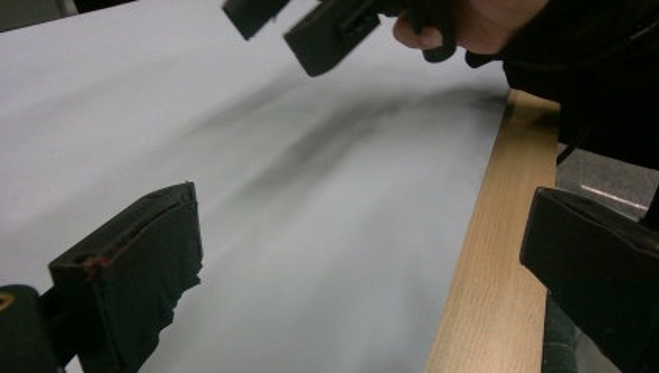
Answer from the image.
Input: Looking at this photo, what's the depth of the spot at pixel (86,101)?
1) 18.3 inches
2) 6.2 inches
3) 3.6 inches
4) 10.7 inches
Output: 4
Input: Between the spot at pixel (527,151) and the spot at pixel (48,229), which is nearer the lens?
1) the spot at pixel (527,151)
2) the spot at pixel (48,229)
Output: 2
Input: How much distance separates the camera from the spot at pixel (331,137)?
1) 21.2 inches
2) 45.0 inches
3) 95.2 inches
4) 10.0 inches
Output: 4
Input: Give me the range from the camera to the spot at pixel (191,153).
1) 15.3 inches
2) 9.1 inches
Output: 2
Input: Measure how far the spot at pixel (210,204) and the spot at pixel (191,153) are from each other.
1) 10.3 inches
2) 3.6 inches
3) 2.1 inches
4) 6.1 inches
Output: 3
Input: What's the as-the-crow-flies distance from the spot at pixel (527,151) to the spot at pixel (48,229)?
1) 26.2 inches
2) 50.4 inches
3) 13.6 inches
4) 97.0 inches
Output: 3
